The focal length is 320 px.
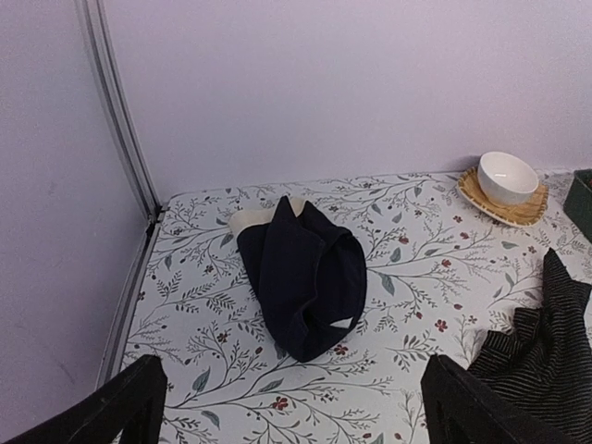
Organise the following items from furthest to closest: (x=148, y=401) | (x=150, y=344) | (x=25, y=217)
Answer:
(x=150, y=344), (x=25, y=217), (x=148, y=401)

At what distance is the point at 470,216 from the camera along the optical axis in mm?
481

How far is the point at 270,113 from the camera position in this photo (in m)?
0.494

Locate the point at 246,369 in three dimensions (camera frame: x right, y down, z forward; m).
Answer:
(-0.052, 0.168, 0.319)

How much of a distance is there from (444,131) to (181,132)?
47.3 cm

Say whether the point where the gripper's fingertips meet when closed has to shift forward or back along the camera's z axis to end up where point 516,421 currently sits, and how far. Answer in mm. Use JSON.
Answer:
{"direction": "back", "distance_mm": 44}

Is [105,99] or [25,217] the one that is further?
[105,99]

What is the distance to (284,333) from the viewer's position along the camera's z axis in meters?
0.323

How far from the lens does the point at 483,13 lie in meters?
0.383

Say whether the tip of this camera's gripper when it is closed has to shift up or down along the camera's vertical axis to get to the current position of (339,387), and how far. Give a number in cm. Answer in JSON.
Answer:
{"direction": "down", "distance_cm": 12.6}

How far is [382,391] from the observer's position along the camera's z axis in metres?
0.288

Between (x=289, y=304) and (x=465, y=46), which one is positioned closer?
(x=289, y=304)

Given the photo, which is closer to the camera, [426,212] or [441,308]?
[441,308]

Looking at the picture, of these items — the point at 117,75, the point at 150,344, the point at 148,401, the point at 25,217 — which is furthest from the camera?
the point at 117,75

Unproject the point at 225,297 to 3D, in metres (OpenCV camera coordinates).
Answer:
(-0.089, 0.104, 0.396)

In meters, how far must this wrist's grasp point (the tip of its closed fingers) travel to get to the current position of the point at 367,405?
0.244

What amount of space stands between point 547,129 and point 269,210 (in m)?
0.628

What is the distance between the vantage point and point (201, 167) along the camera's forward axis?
1.805 feet

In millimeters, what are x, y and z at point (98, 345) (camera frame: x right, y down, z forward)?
(-274, 180, 360)

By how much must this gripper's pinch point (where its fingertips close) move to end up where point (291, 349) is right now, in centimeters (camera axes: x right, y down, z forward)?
(-0.2, 8.8, 22.2)

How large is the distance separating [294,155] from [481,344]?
41.8 cm

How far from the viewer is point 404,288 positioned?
1.275 ft

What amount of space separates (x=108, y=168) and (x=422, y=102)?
53.6 centimetres

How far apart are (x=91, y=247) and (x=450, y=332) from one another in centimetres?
48.9

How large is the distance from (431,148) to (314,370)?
0.451 meters

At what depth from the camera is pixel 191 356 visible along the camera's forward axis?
33.1 cm

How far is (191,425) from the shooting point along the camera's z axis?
26.8 centimetres
